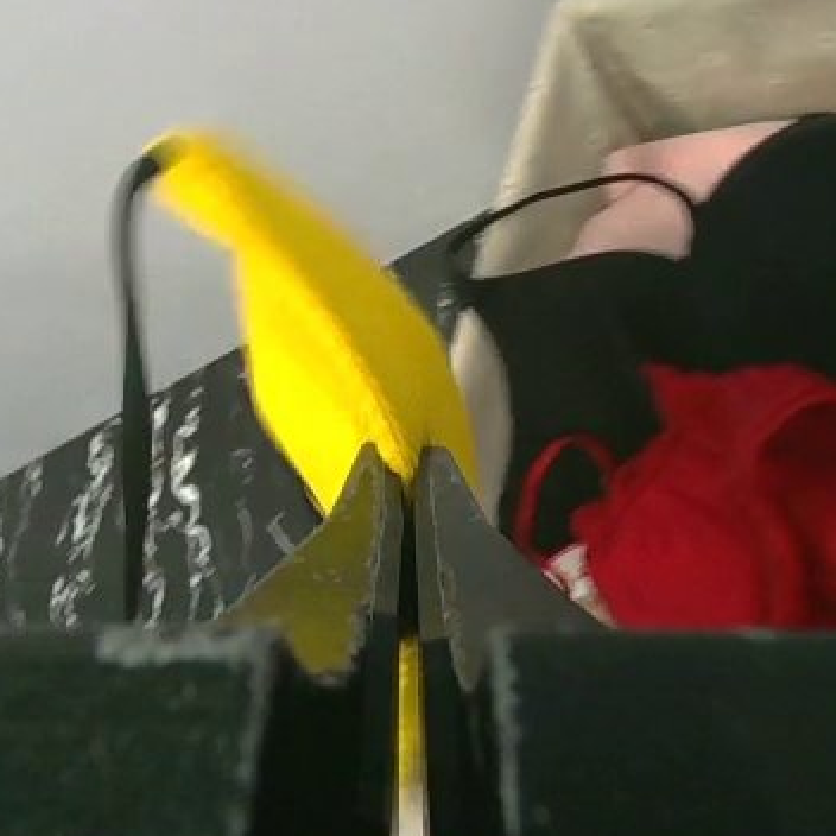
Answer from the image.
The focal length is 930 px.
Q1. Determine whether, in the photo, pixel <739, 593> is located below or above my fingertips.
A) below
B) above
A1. A

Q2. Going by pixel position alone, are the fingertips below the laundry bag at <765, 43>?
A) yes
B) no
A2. A

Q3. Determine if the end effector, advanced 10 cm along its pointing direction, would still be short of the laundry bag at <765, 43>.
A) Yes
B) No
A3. A

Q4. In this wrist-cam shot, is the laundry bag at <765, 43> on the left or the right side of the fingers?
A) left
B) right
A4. B

